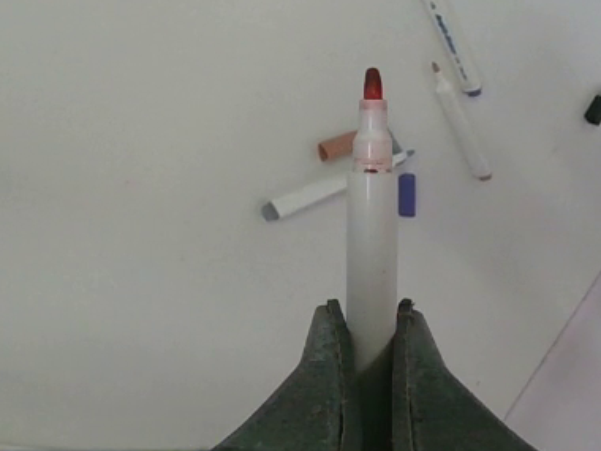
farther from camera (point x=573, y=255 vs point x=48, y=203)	point x=573, y=255
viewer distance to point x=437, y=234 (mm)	522
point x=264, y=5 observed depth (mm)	384
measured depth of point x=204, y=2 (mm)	367
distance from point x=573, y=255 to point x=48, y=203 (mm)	478
